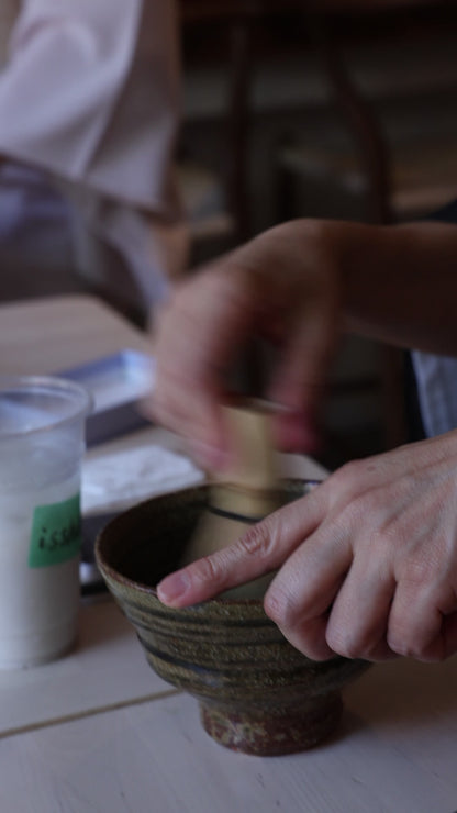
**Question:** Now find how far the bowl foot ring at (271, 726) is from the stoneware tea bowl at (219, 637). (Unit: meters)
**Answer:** 0.053m

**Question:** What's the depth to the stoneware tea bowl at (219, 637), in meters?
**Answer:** 0.664m

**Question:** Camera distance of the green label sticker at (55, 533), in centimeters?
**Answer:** 77.4cm

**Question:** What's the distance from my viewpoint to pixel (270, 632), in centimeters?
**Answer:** 66.5cm

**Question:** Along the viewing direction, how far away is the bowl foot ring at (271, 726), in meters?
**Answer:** 0.691m

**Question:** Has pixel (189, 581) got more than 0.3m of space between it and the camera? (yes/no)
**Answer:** yes

